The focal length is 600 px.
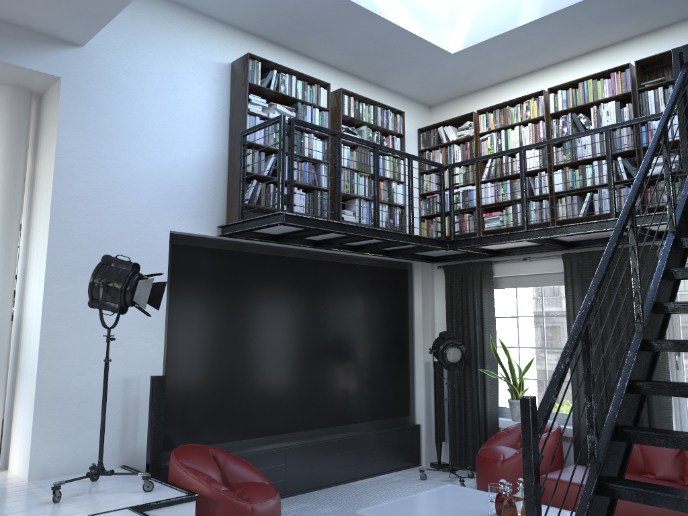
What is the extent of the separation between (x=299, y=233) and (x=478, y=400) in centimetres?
297

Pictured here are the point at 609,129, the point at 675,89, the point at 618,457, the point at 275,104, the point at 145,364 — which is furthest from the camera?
the point at 275,104

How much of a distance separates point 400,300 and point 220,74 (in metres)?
3.38

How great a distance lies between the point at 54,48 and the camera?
15.2ft

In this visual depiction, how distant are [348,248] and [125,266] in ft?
9.45

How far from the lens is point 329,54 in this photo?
6.43 m

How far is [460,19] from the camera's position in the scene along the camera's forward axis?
639cm

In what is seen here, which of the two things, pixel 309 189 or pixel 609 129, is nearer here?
pixel 609 129

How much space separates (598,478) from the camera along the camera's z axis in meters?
2.23

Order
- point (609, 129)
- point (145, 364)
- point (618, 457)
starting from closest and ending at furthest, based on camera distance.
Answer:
point (618, 457)
point (145, 364)
point (609, 129)

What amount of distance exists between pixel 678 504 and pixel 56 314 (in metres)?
4.07

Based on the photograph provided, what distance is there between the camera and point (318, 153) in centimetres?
605

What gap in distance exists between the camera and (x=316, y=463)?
599cm

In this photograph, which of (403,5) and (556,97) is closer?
(403,5)

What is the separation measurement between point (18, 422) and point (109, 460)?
2.40ft

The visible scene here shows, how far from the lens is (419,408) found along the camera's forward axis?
7.19 metres

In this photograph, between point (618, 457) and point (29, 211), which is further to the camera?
point (29, 211)

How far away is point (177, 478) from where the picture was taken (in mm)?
4160

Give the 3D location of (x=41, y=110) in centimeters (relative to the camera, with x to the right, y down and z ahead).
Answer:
(-252, -103, 496)

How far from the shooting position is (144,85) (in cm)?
513

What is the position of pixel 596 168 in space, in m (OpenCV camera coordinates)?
(2.51, -0.65, 5.92)

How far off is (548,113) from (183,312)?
14.1 ft

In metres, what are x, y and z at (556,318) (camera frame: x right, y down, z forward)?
(2.31, 0.92, 6.47)
